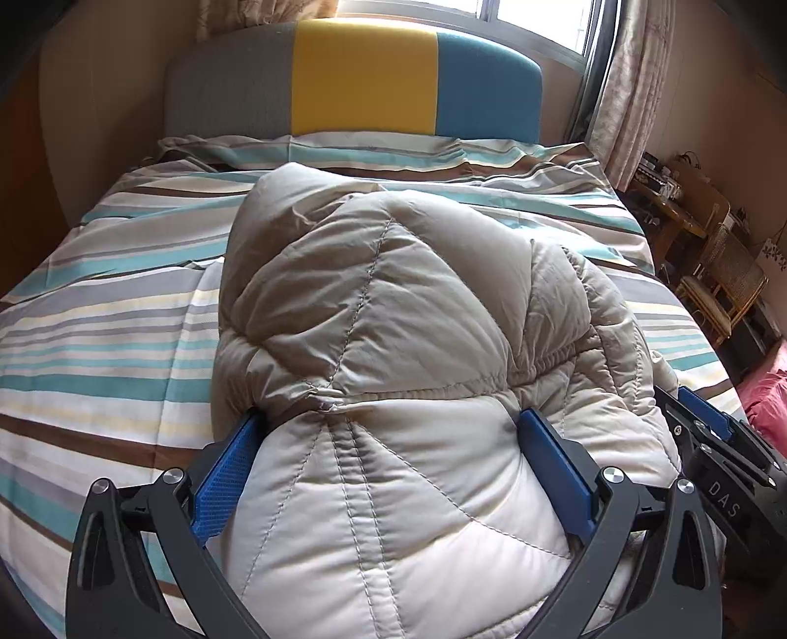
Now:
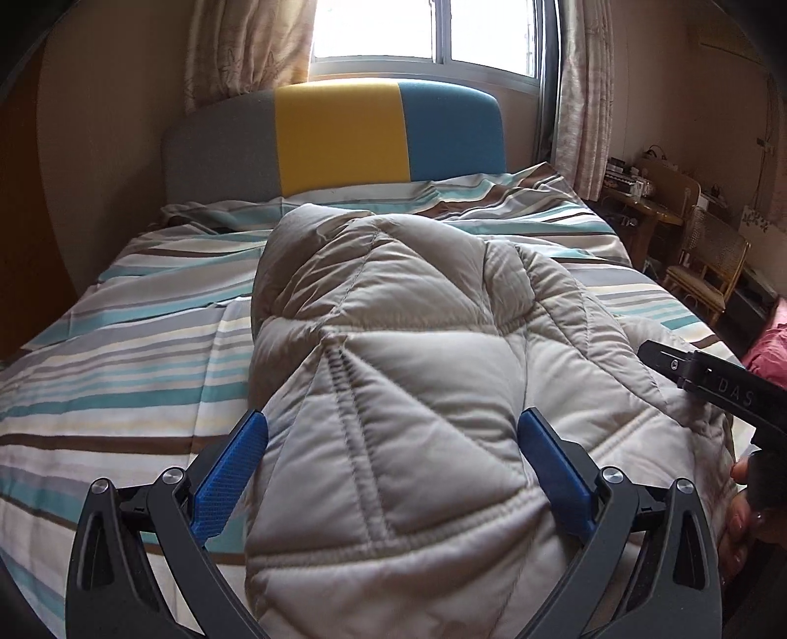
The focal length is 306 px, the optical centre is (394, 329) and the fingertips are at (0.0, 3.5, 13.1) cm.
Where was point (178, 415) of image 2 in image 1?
[141, 414]
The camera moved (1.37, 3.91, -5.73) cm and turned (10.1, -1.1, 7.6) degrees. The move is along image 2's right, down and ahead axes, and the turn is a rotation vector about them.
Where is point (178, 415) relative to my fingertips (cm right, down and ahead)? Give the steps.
Match in image 1: (141, 414)
Lens distortion: too large to triangulate
Estimated depth ≈ 20.4 cm
Right of the camera ≈ -18.3 cm
Down from the camera ≈ 7.3 cm
From the fingertips = (right, down, depth) - fingertips = (-18.3, 7.3, 20.4) - (0.0, 3.5, 13.1) = (-18.3, 3.8, 7.3) cm
Would closing now pinch that exact spot? no
